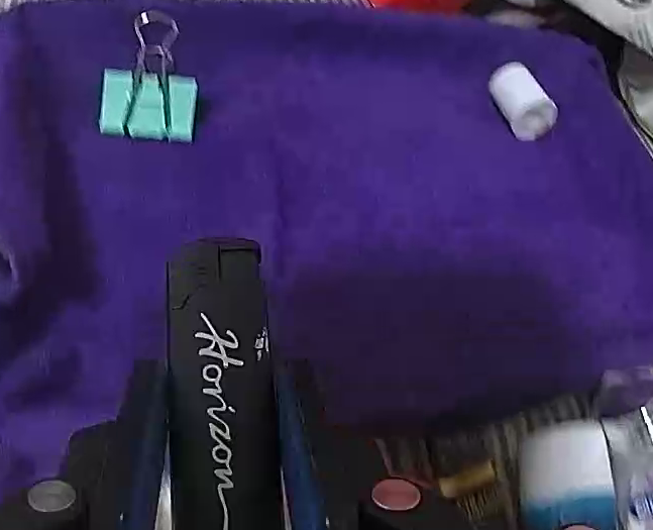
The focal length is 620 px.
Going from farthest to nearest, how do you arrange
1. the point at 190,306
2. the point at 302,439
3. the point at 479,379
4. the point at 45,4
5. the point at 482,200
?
the point at 482,200 → the point at 45,4 → the point at 479,379 → the point at 190,306 → the point at 302,439

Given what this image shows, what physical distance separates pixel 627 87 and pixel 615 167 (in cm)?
9.5

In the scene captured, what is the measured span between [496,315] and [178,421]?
7.18 inches

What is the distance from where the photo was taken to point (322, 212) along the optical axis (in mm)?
267

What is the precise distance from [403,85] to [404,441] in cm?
19.7

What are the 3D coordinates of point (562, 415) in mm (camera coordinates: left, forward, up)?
(-103, 249, -65)

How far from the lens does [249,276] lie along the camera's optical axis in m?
0.132

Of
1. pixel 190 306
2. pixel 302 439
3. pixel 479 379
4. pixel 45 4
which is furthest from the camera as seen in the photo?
pixel 45 4

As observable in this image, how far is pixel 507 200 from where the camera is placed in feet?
1.005

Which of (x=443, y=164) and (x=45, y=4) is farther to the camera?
(x=443, y=164)

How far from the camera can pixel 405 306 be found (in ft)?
0.828

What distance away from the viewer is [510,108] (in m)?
0.329

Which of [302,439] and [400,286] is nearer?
[302,439]

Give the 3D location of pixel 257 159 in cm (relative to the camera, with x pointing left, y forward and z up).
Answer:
(3.0, 27.2, 4.7)

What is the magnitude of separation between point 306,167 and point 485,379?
0.419 feet

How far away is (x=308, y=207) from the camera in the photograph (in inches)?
10.47

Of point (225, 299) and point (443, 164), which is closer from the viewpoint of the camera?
point (225, 299)

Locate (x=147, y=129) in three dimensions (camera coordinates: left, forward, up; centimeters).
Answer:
(7.8, 25.9, 5.9)

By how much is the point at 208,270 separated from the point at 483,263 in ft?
0.578

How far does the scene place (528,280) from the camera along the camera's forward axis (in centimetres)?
28.0

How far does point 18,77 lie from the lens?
22.8 cm

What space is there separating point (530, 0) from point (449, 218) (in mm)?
216

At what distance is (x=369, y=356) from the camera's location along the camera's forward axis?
0.768 feet
